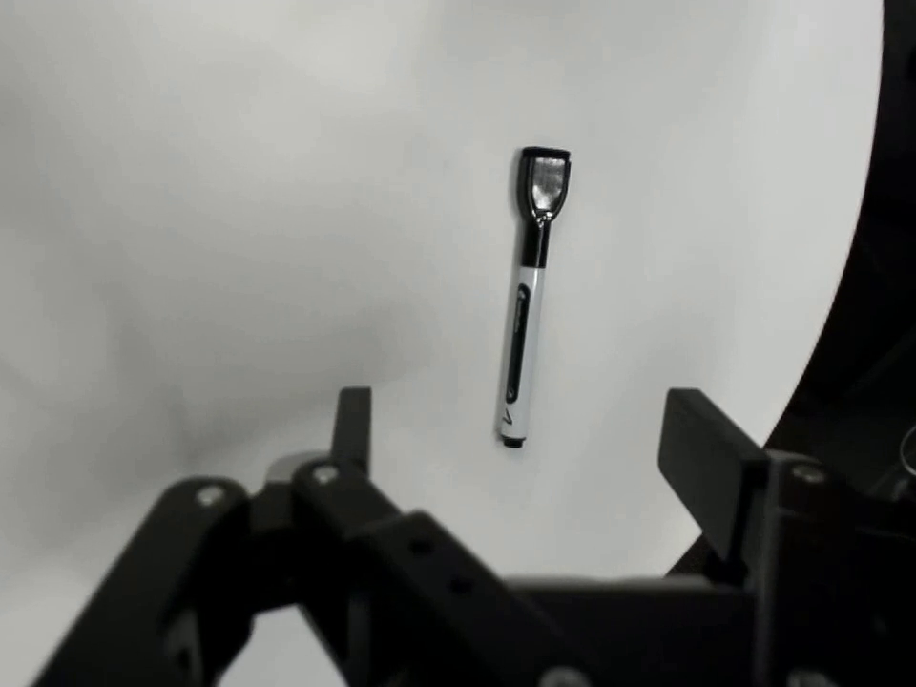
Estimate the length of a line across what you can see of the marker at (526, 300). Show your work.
Physical size ≈ 12.6 cm
Endpoints: (507, 445), (547, 147)
Size in pixels = √((547 − 507)² + (445 − 147)²) = 301 px
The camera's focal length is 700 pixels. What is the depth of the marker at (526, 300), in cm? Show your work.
Depth = focal length × physical size ÷ size in pixels = 700 × 12.6 ÷ 301 = 29.3 cm
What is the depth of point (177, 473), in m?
0.28
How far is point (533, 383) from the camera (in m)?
0.31
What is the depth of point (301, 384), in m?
0.29
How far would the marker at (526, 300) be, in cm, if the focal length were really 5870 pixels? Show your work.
Depth = focal length × physical size ÷ size in pixels = 5870 × 12.6 ÷ 301 = 245.7 cm
